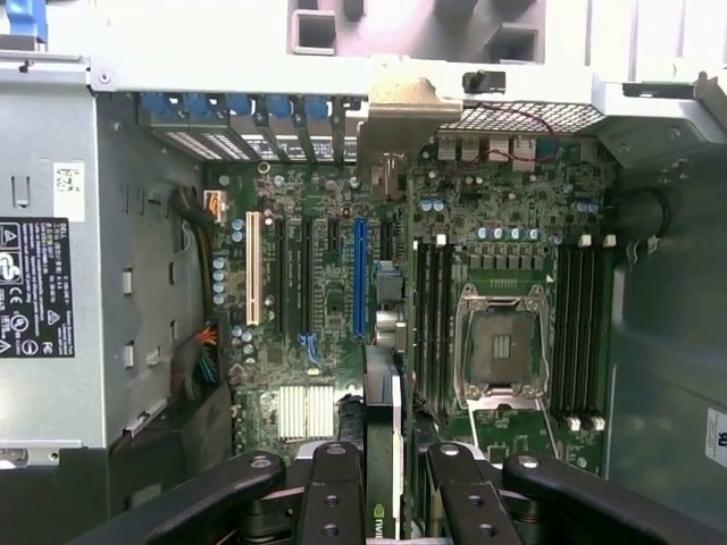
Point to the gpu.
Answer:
(384,386)

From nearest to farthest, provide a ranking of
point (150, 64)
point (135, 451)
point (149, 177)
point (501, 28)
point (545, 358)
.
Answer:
point (150, 64), point (135, 451), point (149, 177), point (501, 28), point (545, 358)

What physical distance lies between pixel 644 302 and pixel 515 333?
0.10 metres

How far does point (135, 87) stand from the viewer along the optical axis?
0.635 ft

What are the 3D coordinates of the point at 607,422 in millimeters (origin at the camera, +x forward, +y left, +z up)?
(367, -202, -120)

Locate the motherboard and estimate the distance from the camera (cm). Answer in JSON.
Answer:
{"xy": [512, 216], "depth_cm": 35.5}

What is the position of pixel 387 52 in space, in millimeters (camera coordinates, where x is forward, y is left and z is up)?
(357, -20, 181)

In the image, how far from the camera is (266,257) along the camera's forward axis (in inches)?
13.73

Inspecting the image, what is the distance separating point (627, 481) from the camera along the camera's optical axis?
1.123 ft

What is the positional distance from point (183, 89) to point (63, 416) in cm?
16.0

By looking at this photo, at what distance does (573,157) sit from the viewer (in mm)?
351

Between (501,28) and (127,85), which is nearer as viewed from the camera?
(127,85)

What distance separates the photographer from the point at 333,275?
0.35m

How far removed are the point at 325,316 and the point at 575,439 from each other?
0.23m

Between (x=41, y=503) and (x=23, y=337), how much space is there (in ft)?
0.26

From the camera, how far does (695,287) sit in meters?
0.28

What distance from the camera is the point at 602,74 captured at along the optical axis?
371 mm

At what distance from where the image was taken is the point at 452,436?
364 mm

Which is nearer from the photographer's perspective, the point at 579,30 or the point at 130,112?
the point at 130,112
